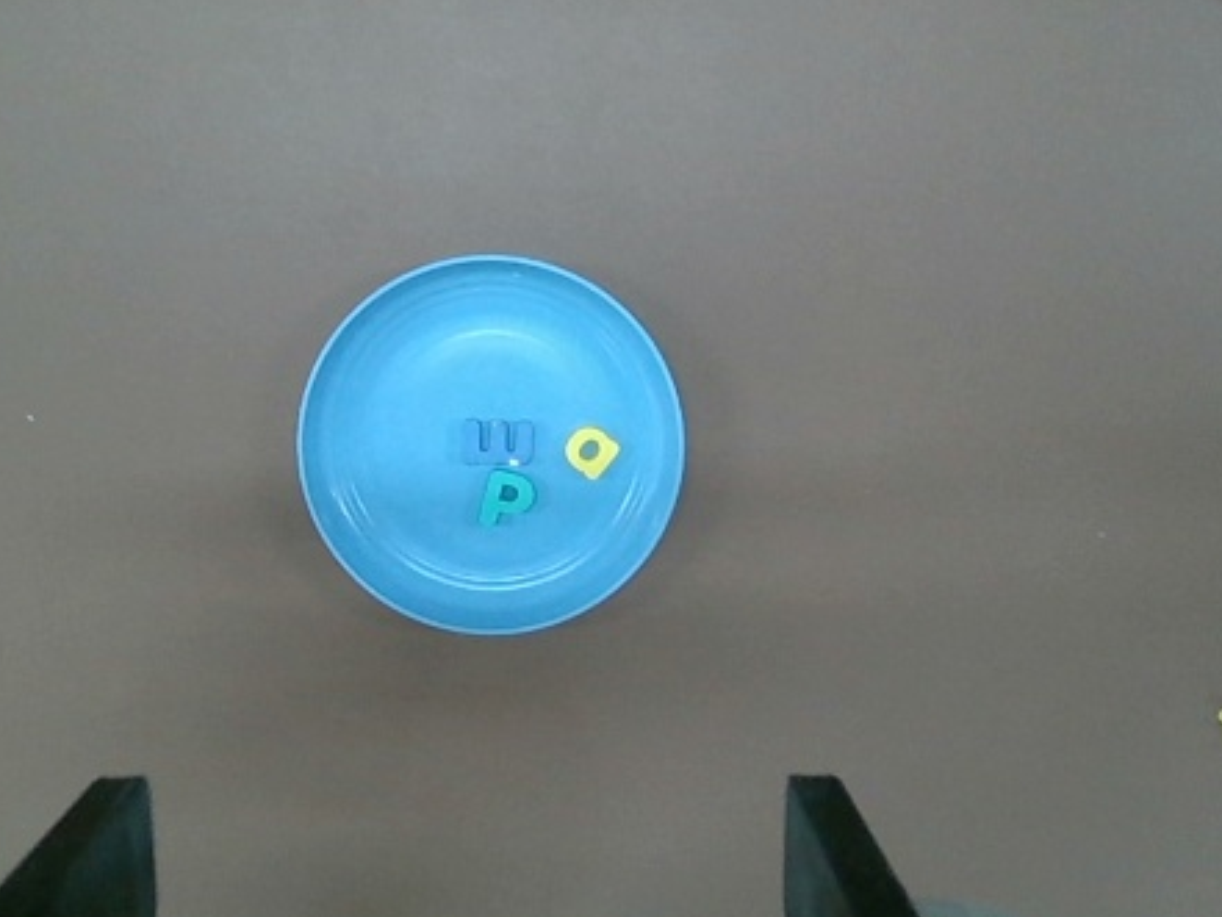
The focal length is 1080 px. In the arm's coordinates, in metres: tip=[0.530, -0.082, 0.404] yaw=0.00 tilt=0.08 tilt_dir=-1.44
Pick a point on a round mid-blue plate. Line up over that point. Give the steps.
Round mid-blue plate: pixel (491, 425)
Going straight down, the gripper lands at: (512, 383)
Offset right in the picture ≈ -0.012 m
Offset up in the picture ≈ -0.022 m
Picture right, in the arm's axes = (cos(yaw), sin(yaw)) = (cos(0.00), sin(0.00)) = (1.000, 0.000)
Picture up, in the arm's axes = (-sin(yaw), cos(yaw)) = (0.000, 1.000)
Move = offset right * picture right + offset up * picture up = -0.012 * (1.000, 0.000) + (-0.022) * (0.000, 1.000) = (-0.012, -0.022) m
Goal = tip + move = (0.530, -0.082) + (-0.012, -0.022) = (0.518, -0.104) m
Distance to move = sqrt((-0.012)^2 + (-0.022)^2) = 0.025 m
Lined up to begin with (within 0.02 m)? 0.025 >= 0.02, so no
